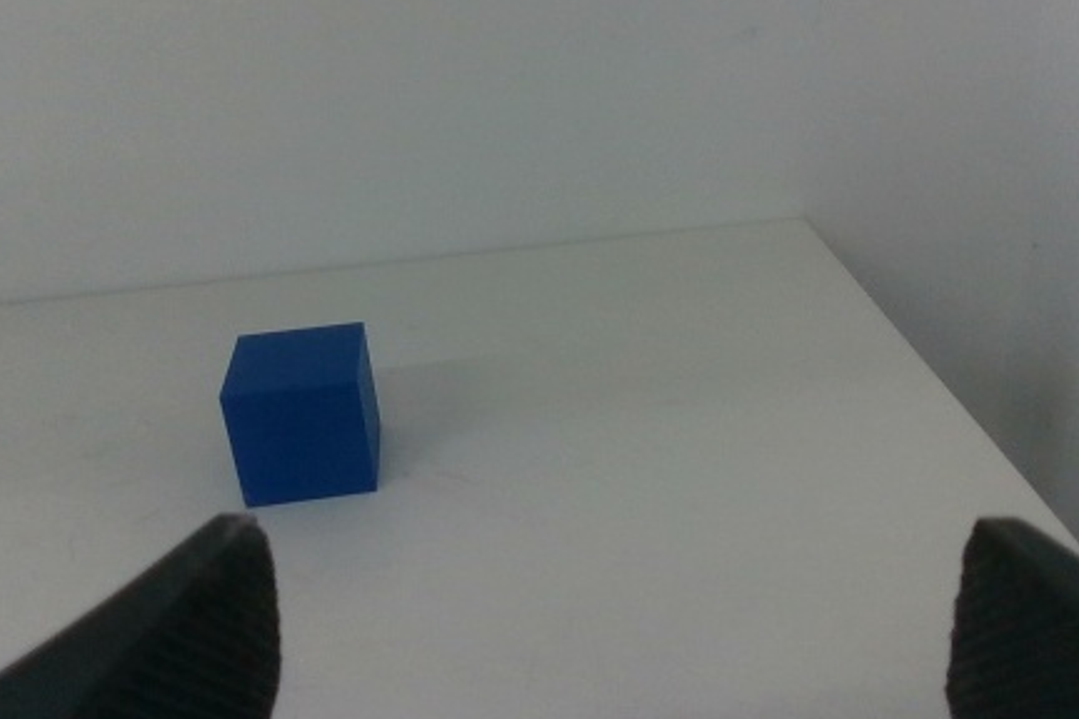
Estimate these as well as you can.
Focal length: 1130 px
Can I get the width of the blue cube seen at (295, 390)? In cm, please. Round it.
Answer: I'd estimate 6 cm.
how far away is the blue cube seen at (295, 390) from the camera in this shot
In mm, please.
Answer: Maybe 428 mm.
